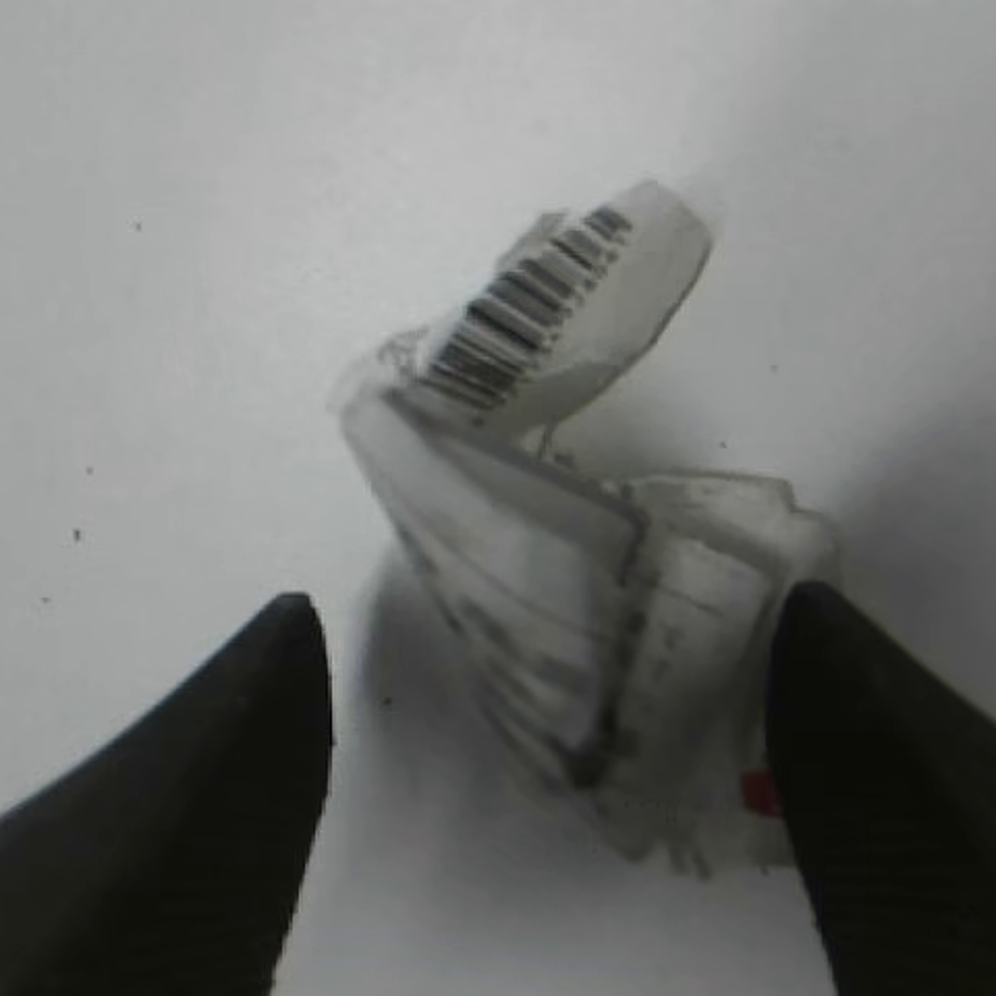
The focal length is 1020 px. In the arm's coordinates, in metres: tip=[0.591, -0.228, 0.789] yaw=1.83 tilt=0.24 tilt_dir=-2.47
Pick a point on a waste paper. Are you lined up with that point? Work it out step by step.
Waste paper: at (588, 602)
Where the gripper would land: (552, 673)
Error right in the picture ≈ 0.004 m
Error up in the picture ≈ 0.016 m
Picture right, in the arm's axes = (cos(yaw), sin(yaw)) = (cos(1.83), sin(1.83)) = (-0.256, 0.967)
Picture up, in the arm's axes = (-sin(yaw), cos(yaw)) = (-0.967, -0.256)
Move = error right × picture right + error up × picture up = 0.004 × (-0.256, 0.967) + 0.016 × (-0.967, -0.256) = (-0.016, 0.000) m
Goal = tip + move = (0.591, -0.228) + (-0.016, 0.000) = (0.575, -0.228) m
Distance to move = √((-0.016)² + 0.000²) = 0.016 m
Lined up (within 0.02 m)? 0.016 < 0.02, so yes
